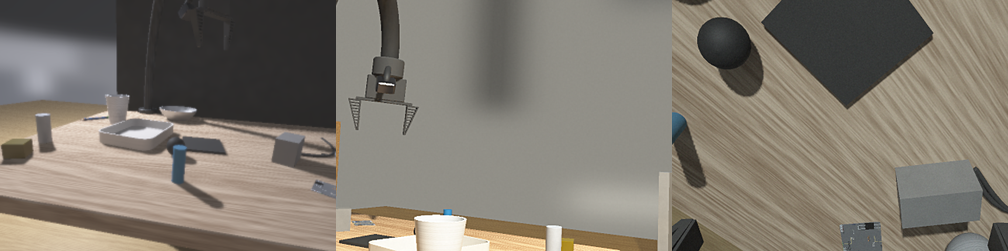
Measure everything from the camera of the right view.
Operator: How far should the hand move laterally to line up with the ball at pixel (724, 42)?
a: right by 11.1 centimeters
b: left by 11.1 centimeters
Robot: b
Operator: Tool tip moves 11 centimeters along its heading. Still short of the tile at pixel (848, 23) afterwards?
a: No
b: Yes
Robot: b
Operator: how much to nudge the hand left or right for the block at pixel (938, 194)
a: left by 7.6 centimeters
b: right by 7.6 centimeters
Robot: b
Operator: I'd like the distance from the camera to the card.
a: 48.2 centimeters
b: 11.9 centimeters
c: 24.0 centimeters
d: 5.9 centimeters
Robot: a
Operator: How far must the jaws travel forward to reach the level of the ball at pixel (724, 42)?
a: 38.6 centimeters
b: 19.8 centimeters
c: 10.2 centimeters
d: 5.2 centimeters
Robot: b
